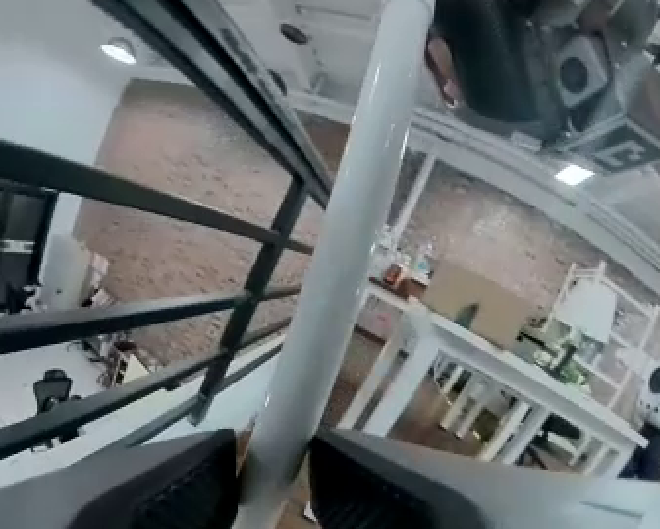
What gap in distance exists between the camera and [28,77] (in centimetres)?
266.4

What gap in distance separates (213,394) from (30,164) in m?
0.807

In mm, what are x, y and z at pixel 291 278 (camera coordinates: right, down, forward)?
(-502, 180, 3896)

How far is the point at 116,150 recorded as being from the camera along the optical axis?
14.859ft

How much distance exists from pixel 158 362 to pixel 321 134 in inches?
172.65

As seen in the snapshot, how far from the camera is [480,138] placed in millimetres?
3080

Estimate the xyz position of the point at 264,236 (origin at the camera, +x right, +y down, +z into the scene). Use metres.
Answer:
(-0.152, -0.066, 0.679)

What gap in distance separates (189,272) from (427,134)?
12.535ft

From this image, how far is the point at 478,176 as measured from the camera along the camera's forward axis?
354.7 centimetres

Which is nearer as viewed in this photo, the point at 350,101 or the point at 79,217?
the point at 350,101

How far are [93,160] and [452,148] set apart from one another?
631.9 centimetres

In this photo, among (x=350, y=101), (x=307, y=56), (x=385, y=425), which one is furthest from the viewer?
(x=350, y=101)

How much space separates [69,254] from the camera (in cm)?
427.1

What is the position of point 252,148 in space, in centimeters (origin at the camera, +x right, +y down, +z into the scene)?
(-107.5, -170.5, 406.5)

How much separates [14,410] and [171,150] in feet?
15.247

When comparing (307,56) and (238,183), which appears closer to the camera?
(307,56)

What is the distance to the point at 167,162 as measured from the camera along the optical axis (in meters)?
4.317

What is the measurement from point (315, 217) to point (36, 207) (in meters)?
5.242

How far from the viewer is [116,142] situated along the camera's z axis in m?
4.537

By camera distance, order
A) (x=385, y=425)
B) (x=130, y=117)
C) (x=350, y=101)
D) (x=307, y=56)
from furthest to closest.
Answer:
1. (x=130, y=117)
2. (x=350, y=101)
3. (x=307, y=56)
4. (x=385, y=425)

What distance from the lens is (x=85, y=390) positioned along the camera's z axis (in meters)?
3.450

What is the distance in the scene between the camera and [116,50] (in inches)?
116.52

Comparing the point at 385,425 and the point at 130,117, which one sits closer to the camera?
the point at 385,425
